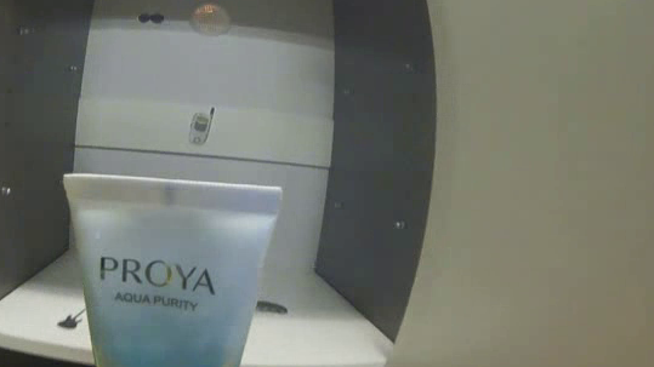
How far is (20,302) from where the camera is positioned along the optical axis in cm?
24.2

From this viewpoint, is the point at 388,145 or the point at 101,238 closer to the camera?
the point at 101,238

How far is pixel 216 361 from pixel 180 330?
0.59 inches

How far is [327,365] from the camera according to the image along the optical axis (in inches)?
10.19

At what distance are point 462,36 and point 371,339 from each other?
276mm

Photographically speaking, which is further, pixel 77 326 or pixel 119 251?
pixel 77 326

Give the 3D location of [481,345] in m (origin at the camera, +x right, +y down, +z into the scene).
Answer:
(0.099, 0.099, 0.203)

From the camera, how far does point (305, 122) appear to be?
1.726 ft

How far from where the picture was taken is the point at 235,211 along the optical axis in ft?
0.258

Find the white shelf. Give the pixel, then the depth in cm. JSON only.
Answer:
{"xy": [318, 333], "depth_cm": 31.5}

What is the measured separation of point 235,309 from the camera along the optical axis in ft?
0.276

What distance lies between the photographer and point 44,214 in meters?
0.339

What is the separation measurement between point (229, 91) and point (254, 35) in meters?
0.104

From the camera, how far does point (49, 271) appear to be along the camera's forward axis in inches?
13.18

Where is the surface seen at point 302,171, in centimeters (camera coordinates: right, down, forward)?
(-3.1, -1.8, 52.4)

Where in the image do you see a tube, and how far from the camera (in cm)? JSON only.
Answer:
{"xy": [169, 297], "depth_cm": 7.7}

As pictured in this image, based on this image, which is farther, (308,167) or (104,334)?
(308,167)

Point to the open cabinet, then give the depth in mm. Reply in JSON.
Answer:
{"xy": [15, 127], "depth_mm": 258}

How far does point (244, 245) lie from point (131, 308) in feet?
0.100

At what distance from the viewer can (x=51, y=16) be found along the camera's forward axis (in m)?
0.302
